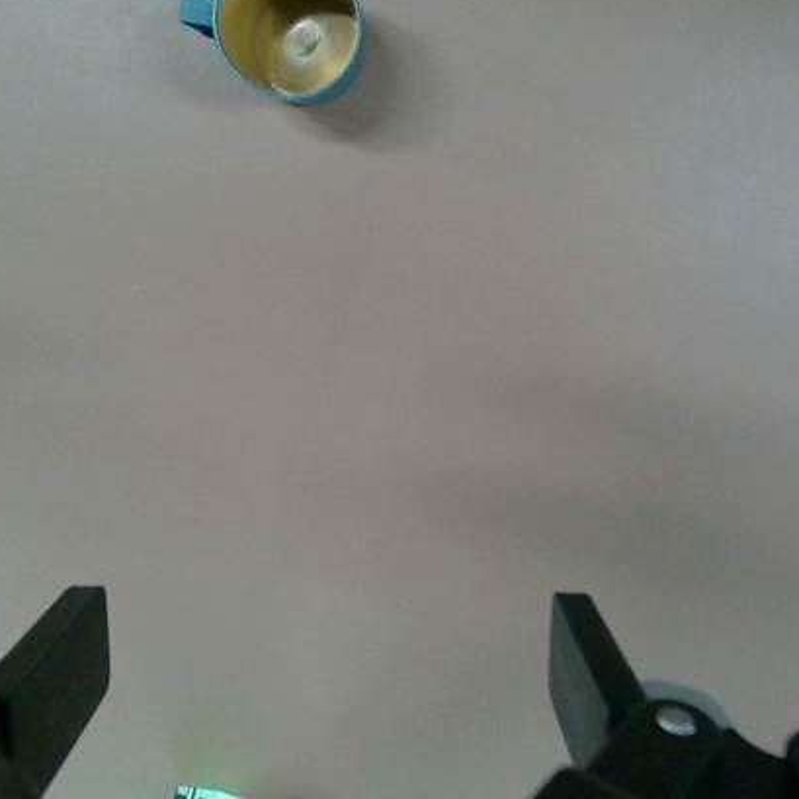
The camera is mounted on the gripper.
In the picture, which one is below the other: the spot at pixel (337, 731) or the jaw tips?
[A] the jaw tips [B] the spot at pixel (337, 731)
[B]
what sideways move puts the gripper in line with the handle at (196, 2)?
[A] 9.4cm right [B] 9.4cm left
[B]
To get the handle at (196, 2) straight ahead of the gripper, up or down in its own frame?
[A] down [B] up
[B]
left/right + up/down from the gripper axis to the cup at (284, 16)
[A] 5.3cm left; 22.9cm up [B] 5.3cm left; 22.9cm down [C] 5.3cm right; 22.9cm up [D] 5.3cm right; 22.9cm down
[A]
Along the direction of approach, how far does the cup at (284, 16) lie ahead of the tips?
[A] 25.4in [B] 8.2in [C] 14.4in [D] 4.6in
[C]
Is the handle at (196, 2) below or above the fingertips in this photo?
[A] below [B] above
[B]
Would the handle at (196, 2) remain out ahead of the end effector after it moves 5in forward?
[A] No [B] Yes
[B]
